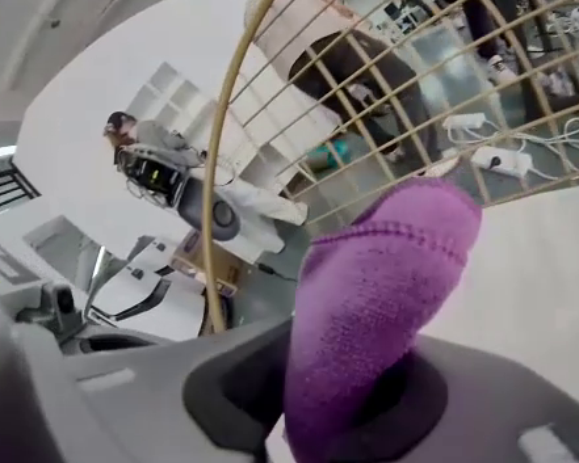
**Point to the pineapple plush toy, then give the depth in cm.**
I don't see any pineapple plush toy in this image.

**What's the distance to point (x=219, y=125) from the camera position in cm? Use a full sentence.**
The distance from the camera to point (x=219, y=125) is 22.1 cm.

